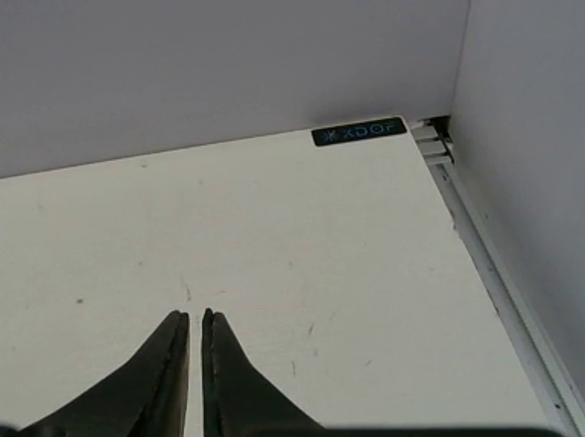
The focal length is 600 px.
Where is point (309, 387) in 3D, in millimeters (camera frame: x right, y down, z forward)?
(14, 144, 503)

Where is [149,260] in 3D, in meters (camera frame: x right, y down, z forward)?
(-0.150, 0.044, 0.613)

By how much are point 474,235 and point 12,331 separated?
477 mm

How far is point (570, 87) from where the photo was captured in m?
0.508

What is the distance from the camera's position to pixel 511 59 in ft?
1.963

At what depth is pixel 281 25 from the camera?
0.649 m

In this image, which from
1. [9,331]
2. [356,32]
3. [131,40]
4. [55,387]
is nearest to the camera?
[55,387]

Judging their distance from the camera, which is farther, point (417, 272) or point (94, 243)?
point (94, 243)

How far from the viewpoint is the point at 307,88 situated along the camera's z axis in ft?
2.328

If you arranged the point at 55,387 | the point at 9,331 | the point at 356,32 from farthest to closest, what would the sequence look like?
the point at 356,32 → the point at 9,331 → the point at 55,387

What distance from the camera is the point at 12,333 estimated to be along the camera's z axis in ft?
1.819

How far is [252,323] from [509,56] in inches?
13.83

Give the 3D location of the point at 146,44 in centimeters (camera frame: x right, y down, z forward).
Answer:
(-15.6, -18.5, 63.4)

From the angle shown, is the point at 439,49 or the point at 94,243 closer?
the point at 94,243

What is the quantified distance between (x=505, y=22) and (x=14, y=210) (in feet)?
1.846

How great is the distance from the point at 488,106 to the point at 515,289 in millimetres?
194

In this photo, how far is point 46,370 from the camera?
0.524 m

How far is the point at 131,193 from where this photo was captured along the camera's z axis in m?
0.686

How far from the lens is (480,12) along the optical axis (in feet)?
2.123

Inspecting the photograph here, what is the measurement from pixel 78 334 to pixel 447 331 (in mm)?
343

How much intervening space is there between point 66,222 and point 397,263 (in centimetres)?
36.8

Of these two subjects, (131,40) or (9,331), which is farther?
(131,40)

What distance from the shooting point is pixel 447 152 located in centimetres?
73.4
